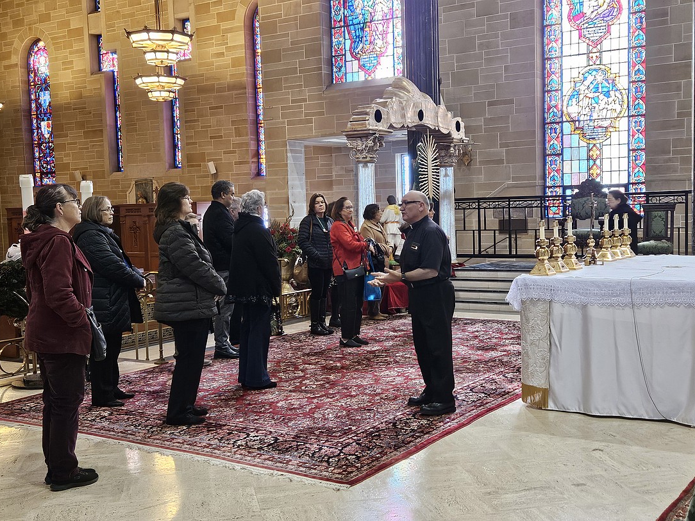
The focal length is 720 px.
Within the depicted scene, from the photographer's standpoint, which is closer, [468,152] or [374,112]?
[374,112]

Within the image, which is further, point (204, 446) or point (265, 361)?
point (265, 361)

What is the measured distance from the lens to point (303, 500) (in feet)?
10.5

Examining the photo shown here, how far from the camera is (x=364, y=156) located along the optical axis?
8.84 meters

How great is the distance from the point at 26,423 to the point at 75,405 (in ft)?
4.75

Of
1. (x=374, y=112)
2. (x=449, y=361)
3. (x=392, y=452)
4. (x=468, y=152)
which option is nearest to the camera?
(x=392, y=452)

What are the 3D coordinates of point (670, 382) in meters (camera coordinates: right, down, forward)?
(1.88, 0.71, 4.18)

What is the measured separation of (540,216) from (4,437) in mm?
10018

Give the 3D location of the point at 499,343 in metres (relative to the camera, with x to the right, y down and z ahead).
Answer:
(1.44, 0.79, 6.81)

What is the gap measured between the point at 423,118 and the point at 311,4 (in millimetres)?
5785

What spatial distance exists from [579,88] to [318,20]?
517 cm

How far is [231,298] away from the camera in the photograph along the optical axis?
5132mm

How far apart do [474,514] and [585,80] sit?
1109 cm

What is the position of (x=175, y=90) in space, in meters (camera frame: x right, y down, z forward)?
(-3.62, -3.57, 15.07)

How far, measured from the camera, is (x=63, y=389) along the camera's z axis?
3380 millimetres

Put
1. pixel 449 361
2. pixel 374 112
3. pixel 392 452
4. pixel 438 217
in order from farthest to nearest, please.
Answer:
pixel 438 217
pixel 374 112
pixel 449 361
pixel 392 452

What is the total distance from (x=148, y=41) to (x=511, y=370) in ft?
23.5

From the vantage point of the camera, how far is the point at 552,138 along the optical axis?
12.9 metres

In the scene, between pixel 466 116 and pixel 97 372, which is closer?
pixel 97 372

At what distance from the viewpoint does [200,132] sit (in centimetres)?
1566

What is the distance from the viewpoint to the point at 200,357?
435 centimetres

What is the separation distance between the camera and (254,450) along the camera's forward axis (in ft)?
12.8

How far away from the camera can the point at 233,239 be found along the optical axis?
509cm
